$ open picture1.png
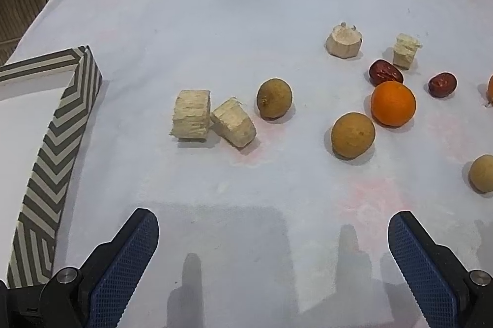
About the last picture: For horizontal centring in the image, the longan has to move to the left.
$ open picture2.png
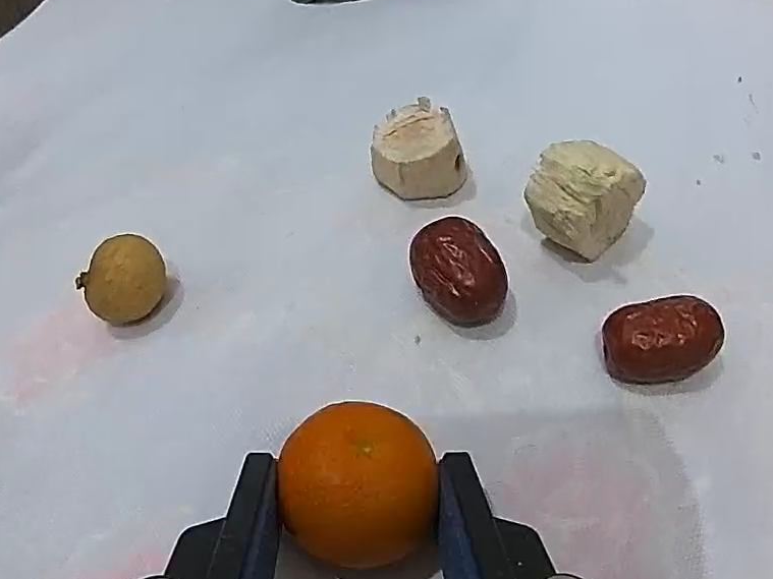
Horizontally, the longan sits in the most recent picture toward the left.
